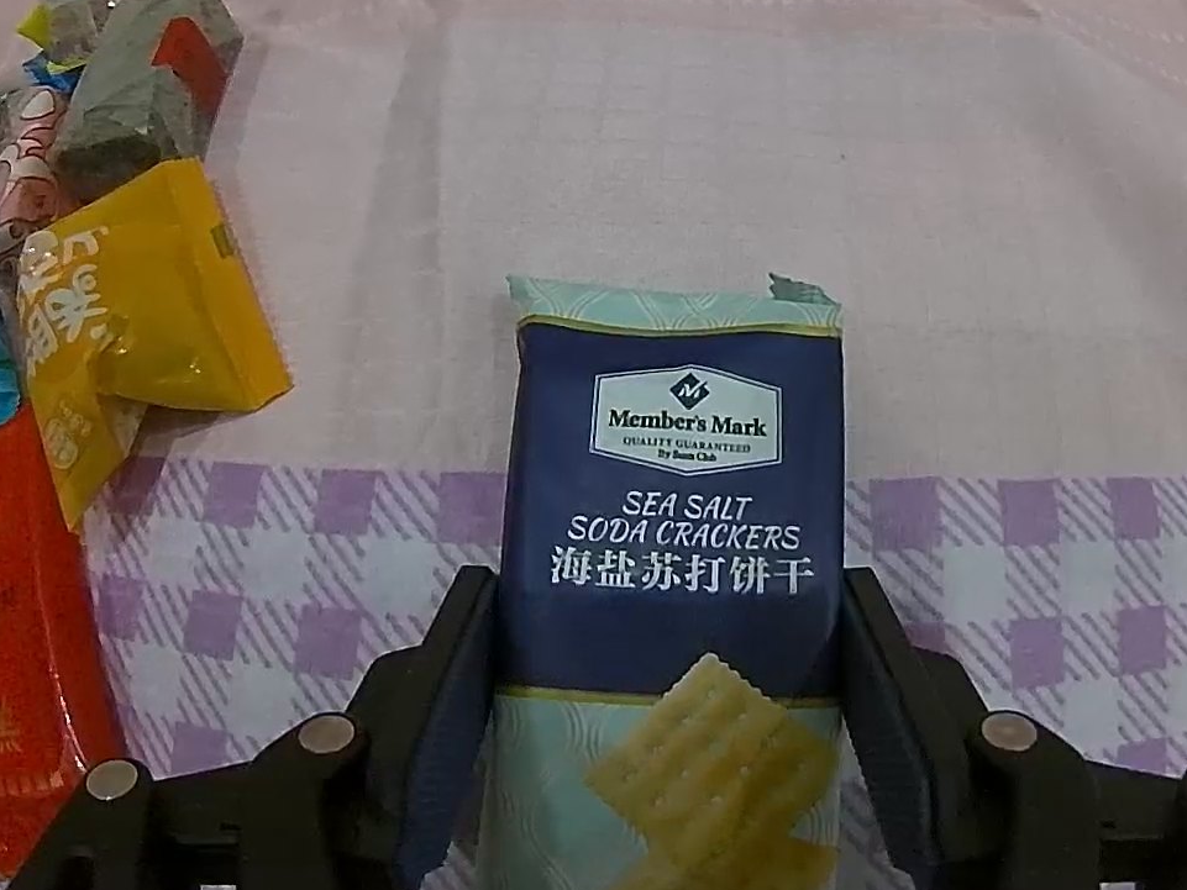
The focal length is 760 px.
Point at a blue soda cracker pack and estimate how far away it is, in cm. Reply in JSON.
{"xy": [657, 843], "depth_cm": 9.0}
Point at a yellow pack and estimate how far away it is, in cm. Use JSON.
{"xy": [136, 298], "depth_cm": 11.7}
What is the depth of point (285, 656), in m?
0.119
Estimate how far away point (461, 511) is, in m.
0.129
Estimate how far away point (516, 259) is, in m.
0.148
